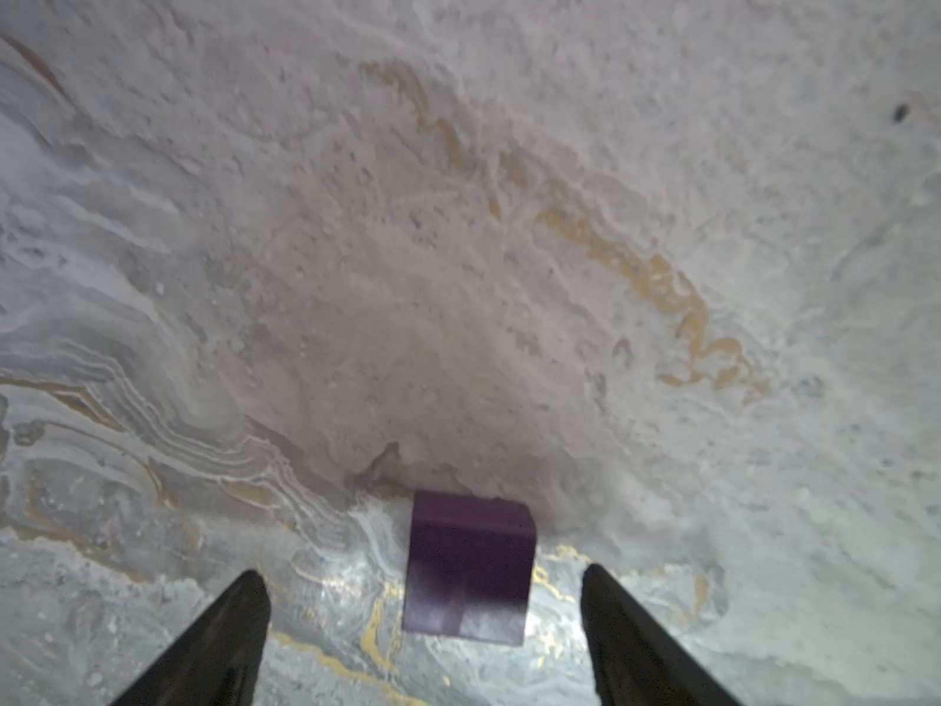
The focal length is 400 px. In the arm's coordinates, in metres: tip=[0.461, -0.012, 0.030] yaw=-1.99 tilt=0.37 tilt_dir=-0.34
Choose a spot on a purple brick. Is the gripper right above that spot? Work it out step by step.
Purple brick: at (467, 571)
Where the gripper would land: (424, 584)
Gap right in the image: about 0.011 m
Gap up in the image: about 0.006 m
Image right, in the arm's axes = (cos(yaw), sin(yaw)) = (cos(-1.99), sin(-1.99)) = (-0.407, -0.913)
Image up, in the arm's axes = (-sin(yaw), cos(yaw)) = (0.913, -0.407)
Move = gap right * image right + gap up * image up = 0.011 * (-0.407, -0.913) + 0.006 * (0.913, -0.407) = (0.001, -0.012) m
Target = tip + move = (0.461, -0.012) + (0.001, -0.012) = (0.462, -0.024) m
Length of the move = sqrt(0.001^2 + (-0.012)^2) = 0.012 m
Lined up (within 0.02 m)? 0.012 < 0.02, so yes
